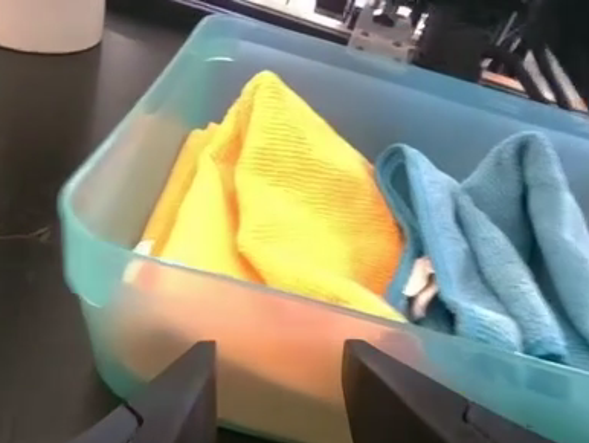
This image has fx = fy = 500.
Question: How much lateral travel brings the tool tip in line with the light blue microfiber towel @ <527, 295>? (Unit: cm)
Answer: 8.5 cm to the right, roughly.

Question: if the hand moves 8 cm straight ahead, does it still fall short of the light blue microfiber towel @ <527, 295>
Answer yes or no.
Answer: no

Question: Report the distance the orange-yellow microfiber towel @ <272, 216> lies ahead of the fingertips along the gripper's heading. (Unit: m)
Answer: Approx. 0.079 m.

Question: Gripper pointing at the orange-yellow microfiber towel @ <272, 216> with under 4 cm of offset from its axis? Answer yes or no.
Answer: yes

